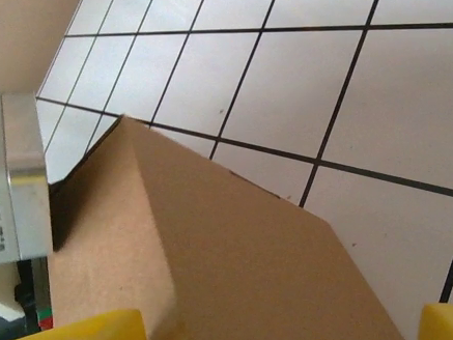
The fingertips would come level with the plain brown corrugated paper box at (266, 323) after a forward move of 20 millimetres.
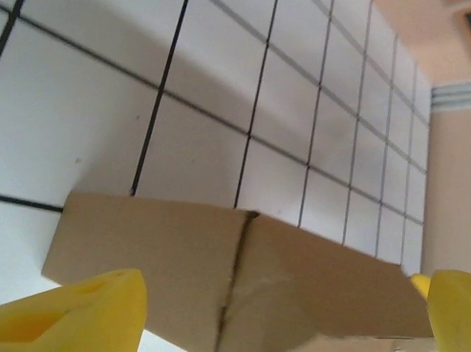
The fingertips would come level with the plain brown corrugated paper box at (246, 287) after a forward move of 24 millimetres.
